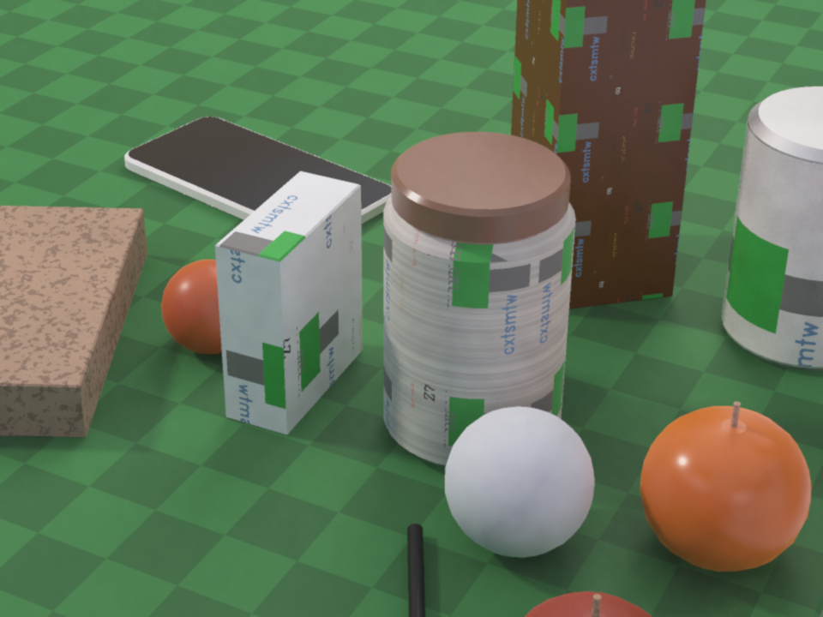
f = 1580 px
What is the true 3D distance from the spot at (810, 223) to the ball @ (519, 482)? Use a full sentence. The real-world distance between the spot at (810, 223) and the ball @ (519, 482) is approximately 7.6 inches.
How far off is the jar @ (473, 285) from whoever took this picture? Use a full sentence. The camera depth at the jar @ (473, 285) is 23.5 inches.
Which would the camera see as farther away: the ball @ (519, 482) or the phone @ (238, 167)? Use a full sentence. Depth comparison of the ball @ (519, 482) and the phone @ (238, 167): the farther is the phone.
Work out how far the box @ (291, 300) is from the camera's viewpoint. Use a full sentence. From the lens, the box @ (291, 300) is about 25.3 inches away.
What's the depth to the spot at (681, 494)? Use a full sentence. The range from the camera to the spot at (681, 494) is 22.6 inches.
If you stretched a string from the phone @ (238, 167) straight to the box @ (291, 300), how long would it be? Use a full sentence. Between the phone @ (238, 167) and the box @ (291, 300), the distance is 9.3 inches.
